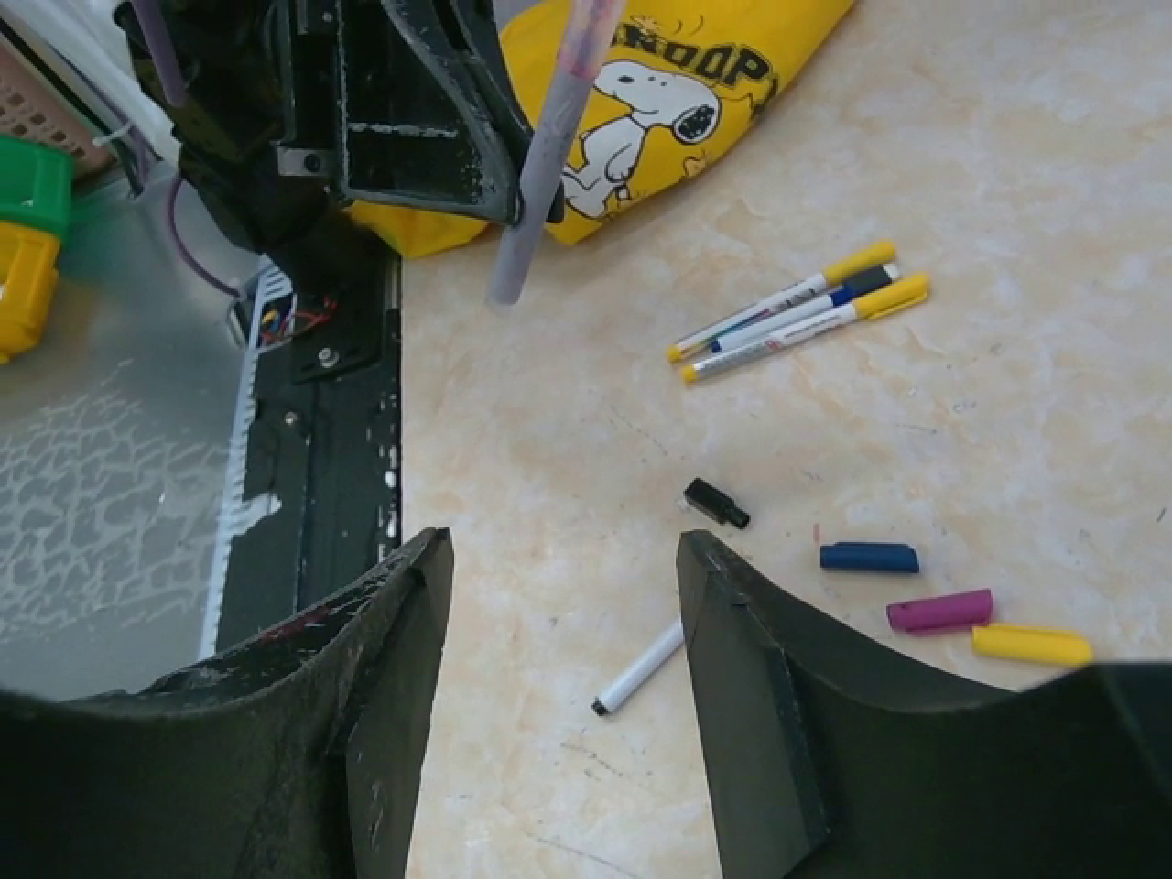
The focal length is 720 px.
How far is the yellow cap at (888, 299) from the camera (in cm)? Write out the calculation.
Physical size ≈ 4.0 cm
Endpoints: (857, 313), (928, 283)
Size in the image = √((928 - 857)² + (313 - 283)²) = 77 px
Depth = focal length · physical size / size in the image = 720 · 4.0 / 77 = 37.4 cm
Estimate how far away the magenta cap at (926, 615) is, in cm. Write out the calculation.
Physical size ≈ 4.0 cm
Endpoints: (890, 621), (991, 606)
Size in the image = √((991 - 890)² + (621 - 606)²) = 102 px
Depth = focal length · physical size / size in the image = 720 · 4.0 / 102 = 28.2 cm
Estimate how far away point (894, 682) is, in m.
0.072
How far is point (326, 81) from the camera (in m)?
0.250
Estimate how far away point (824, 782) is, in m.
0.065
